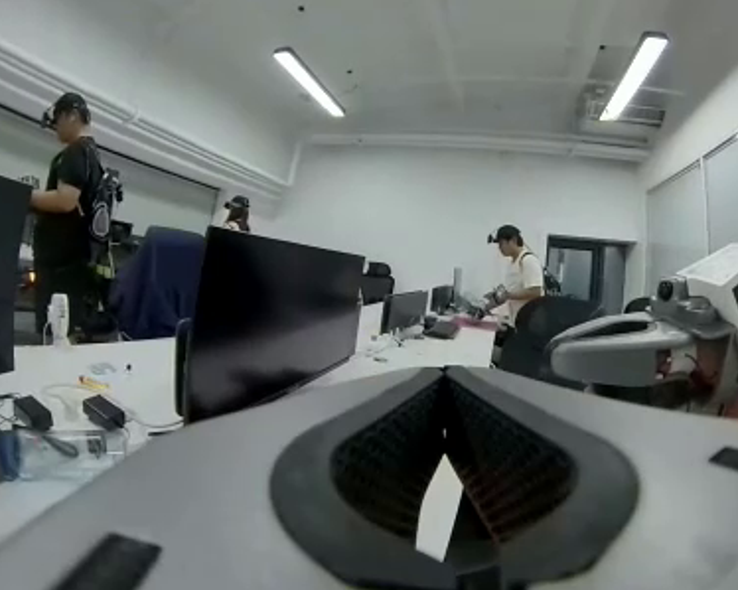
In this image, the depth of the spot at (377, 91) is roughly 3.33 m.
Of the two, the spot at (214, 79) and the spot at (298, 2), the farther is the spot at (214, 79).
From the viewpoint of this photo, the spot at (413, 263) is 3.84 m away.
Taking depth into account, the spot at (413, 263) and the spot at (604, 356) are 3.72 m apart.
Seen from the camera, the spot at (523, 109) lies at a depth of 2.97 m.
